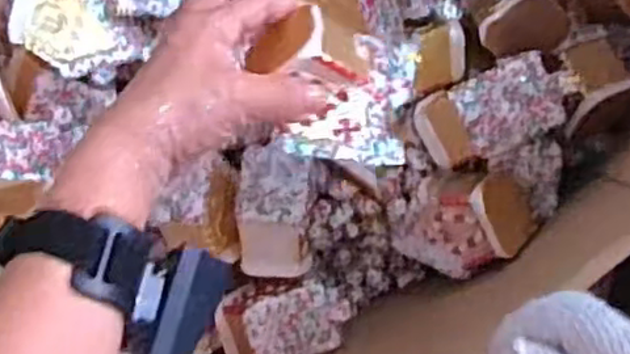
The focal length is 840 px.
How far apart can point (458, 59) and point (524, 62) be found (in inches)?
2.33

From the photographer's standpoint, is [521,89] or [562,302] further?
[521,89]

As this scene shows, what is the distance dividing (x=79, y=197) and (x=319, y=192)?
25.9 cm

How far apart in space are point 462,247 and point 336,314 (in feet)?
0.31

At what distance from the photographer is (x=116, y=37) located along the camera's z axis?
54.0 cm

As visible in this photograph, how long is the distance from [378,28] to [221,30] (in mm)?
126

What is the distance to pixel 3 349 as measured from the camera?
1.041 ft

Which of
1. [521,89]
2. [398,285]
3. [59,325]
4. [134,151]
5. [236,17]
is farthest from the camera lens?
[398,285]

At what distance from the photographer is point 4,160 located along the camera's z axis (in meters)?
0.52

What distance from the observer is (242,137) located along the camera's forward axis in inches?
22.90

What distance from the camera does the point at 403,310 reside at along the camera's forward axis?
0.63 m

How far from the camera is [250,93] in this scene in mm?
393

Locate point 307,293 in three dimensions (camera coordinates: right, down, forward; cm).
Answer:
(-0.5, 7.7, 55.5)

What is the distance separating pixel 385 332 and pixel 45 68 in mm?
311

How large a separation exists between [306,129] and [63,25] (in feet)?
0.66

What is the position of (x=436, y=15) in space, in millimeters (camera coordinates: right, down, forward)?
(80, -106, 549)

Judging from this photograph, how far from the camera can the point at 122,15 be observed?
1.758ft

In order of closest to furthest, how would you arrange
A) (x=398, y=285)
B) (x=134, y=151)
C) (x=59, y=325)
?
(x=59, y=325) < (x=134, y=151) < (x=398, y=285)

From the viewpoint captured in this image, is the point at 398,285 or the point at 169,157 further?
the point at 398,285

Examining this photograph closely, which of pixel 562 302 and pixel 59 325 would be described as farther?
pixel 562 302

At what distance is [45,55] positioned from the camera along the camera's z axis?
0.54 meters

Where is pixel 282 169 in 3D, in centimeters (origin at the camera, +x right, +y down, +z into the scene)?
(-2.2, -0.5, 56.4)

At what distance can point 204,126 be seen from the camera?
1.253 feet
